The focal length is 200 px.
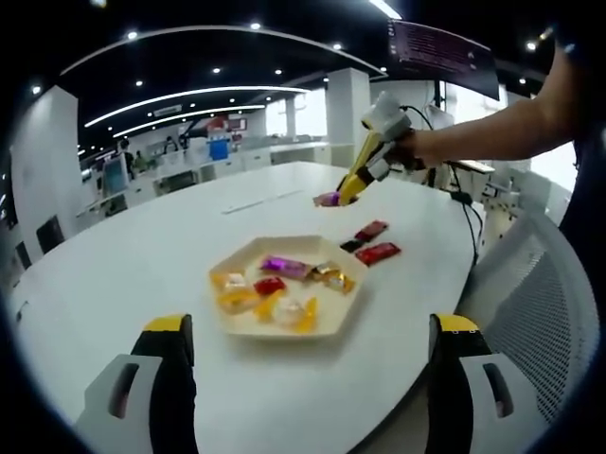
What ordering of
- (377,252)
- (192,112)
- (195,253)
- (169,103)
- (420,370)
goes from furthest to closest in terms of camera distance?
(192,112) → (169,103) → (195,253) → (377,252) → (420,370)

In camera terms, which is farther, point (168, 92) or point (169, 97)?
point (169, 97)

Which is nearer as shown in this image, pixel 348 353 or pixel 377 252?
pixel 348 353

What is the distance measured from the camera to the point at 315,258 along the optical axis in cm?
33.2

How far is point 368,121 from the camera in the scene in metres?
0.290

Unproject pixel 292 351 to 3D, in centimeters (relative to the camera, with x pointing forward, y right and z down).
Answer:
(18.7, -1.9, 13.0)

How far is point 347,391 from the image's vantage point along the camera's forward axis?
0.464 ft

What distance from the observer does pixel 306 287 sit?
27.3 centimetres

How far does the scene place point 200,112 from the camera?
15.761 ft

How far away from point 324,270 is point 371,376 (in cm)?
16.8

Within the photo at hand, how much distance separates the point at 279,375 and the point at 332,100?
16.347 feet

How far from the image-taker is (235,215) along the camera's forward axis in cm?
53.8

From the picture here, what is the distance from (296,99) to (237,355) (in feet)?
20.783

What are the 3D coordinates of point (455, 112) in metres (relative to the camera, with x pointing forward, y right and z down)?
(2.756, 3.012, -2.445)

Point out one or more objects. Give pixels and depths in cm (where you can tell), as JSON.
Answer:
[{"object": "purple candy", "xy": [327, 200], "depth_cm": 35.0}, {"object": "hexagonal tray", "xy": [327, 326]}]

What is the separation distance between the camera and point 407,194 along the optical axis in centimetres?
65.5

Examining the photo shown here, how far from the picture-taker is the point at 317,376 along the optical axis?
0.158m

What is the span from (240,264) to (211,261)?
0.081 meters
